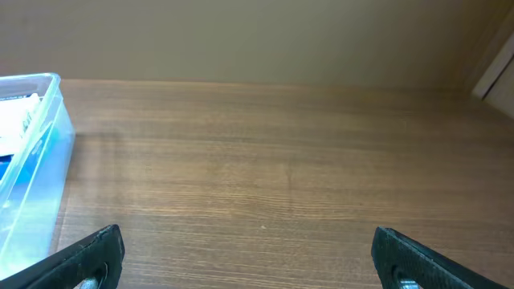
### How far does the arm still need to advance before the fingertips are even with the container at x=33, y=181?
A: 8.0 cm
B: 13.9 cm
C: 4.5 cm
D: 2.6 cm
B

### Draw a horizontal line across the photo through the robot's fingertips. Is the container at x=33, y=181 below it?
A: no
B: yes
A

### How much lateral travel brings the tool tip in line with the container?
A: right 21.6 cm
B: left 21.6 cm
B

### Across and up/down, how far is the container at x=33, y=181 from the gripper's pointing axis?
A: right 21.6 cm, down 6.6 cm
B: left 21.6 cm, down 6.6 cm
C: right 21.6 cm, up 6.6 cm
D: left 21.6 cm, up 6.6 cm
B

